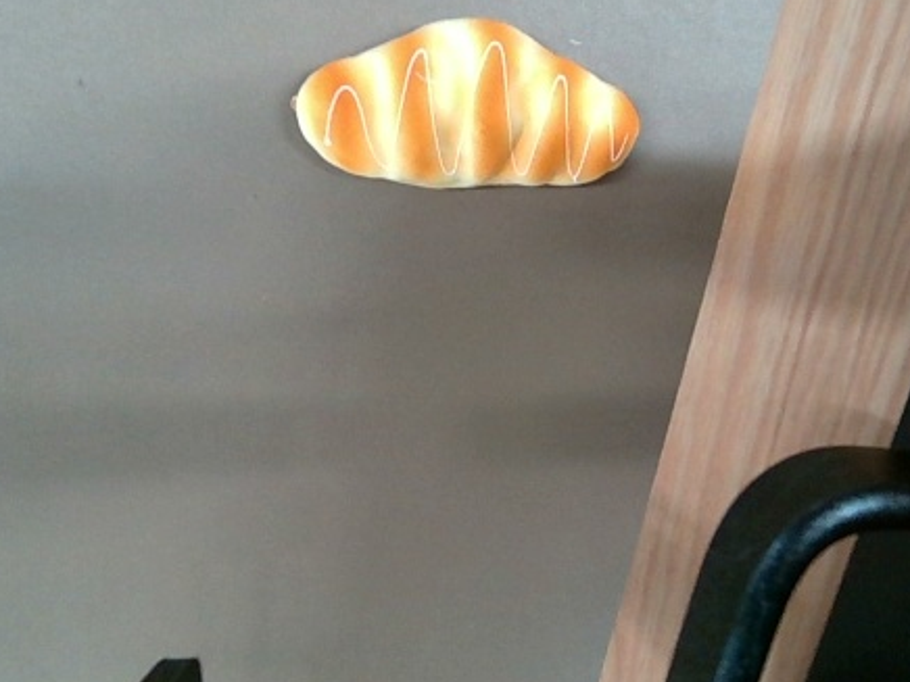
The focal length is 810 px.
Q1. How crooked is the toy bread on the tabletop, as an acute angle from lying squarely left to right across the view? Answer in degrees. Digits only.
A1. 1

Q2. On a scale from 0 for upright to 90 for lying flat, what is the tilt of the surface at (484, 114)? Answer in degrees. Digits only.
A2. 84

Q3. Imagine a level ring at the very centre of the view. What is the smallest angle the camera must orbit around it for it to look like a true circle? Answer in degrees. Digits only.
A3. 19

